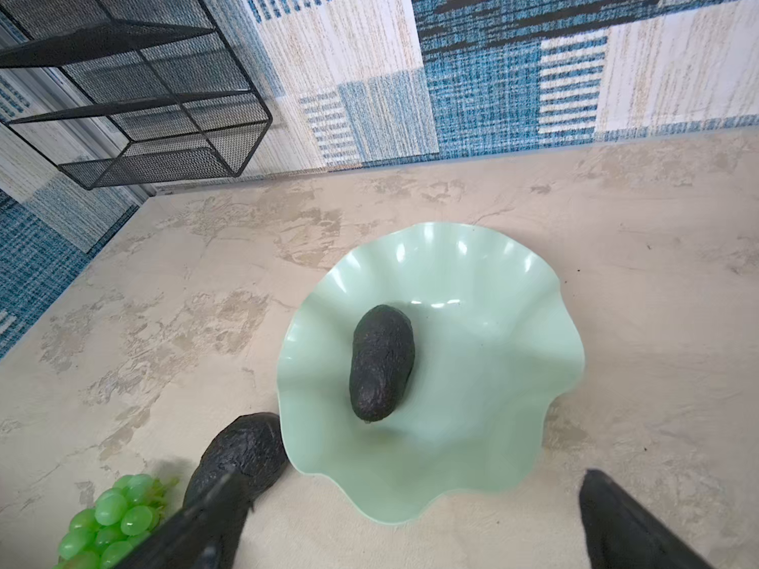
The distance from the fingertips to the fruit bowl located at (474, 287) is 24 cm.
